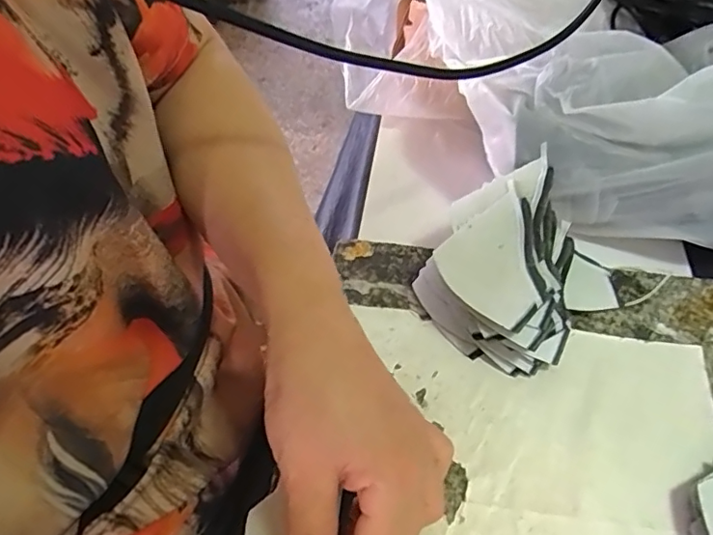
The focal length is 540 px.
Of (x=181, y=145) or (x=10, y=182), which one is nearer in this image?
(x=10, y=182)

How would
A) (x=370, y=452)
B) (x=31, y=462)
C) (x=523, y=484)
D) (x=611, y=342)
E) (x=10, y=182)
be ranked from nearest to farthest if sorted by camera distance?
(x=10, y=182) → (x=370, y=452) → (x=31, y=462) → (x=523, y=484) → (x=611, y=342)

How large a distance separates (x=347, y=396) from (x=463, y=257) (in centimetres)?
13.6

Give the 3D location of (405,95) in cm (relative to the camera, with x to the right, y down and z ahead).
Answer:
(4.6, -15.8, 49.1)

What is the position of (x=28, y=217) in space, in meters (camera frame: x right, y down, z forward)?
(-0.124, -0.019, 0.210)

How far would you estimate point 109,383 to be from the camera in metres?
0.293

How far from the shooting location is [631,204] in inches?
14.65

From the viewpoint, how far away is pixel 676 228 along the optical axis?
1.251 feet

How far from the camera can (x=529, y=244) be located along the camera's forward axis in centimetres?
33.0

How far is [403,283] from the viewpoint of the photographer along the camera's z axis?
37.6 centimetres

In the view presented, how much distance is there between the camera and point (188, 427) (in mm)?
354

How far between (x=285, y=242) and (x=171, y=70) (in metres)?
0.115

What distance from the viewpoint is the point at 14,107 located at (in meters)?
0.197

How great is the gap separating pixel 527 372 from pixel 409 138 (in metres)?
0.267

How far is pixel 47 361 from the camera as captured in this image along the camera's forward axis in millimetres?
261

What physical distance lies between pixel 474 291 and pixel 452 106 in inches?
8.76

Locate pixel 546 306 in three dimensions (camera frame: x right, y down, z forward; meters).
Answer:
(0.112, 0.023, 0.311)

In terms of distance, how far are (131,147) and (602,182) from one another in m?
0.292

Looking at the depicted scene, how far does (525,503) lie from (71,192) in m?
0.268

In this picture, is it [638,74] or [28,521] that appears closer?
[28,521]

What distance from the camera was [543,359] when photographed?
1.052 ft

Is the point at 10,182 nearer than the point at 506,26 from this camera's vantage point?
Yes

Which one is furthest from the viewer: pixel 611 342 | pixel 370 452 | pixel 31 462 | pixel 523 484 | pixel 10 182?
pixel 611 342
